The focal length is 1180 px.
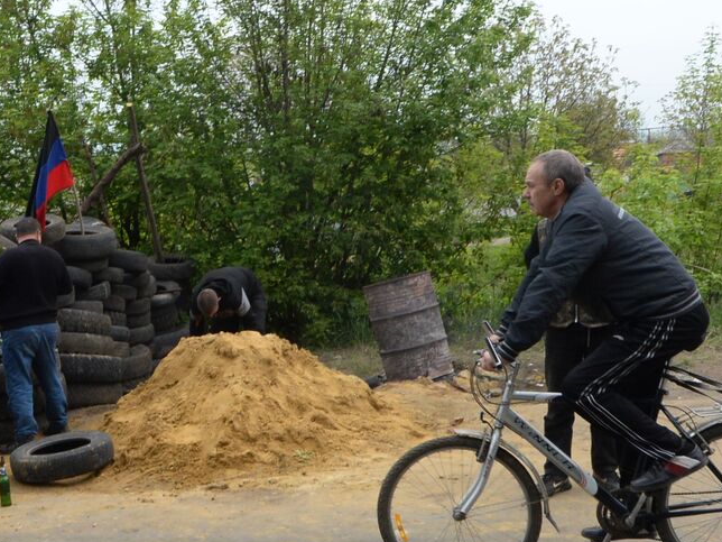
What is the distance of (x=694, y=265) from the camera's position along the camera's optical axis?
1801 cm

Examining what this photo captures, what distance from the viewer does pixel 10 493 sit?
8453 millimetres

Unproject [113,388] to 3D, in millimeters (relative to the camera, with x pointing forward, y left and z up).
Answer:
(11895, 2536, -1210)

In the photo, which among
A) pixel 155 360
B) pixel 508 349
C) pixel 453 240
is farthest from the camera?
pixel 453 240

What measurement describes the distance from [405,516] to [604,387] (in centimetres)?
117

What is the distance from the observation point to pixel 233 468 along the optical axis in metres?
8.82

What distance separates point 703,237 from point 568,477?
12.4 m

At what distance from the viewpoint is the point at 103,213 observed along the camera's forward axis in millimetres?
15833

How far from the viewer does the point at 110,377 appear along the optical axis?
1172cm

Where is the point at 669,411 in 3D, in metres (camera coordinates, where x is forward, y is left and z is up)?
(6.06, -1.52, -0.70)

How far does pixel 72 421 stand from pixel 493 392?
6149mm

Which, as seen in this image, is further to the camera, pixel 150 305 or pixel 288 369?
pixel 150 305

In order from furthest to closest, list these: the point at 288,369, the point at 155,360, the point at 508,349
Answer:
the point at 155,360 → the point at 288,369 → the point at 508,349

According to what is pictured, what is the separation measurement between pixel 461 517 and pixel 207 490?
9.77 ft

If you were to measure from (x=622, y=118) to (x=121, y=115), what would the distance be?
15748 millimetres

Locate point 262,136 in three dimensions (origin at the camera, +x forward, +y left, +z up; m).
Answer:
(15.76, 1.32, 1.80)

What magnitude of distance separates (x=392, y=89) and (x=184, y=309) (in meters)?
3.95

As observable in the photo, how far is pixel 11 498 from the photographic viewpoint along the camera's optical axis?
836cm

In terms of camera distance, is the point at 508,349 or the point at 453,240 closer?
the point at 508,349

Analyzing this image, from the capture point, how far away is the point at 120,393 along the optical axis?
39.3 feet

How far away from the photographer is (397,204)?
15.9 metres

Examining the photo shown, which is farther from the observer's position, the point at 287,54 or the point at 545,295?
the point at 287,54

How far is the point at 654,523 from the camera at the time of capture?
5933mm
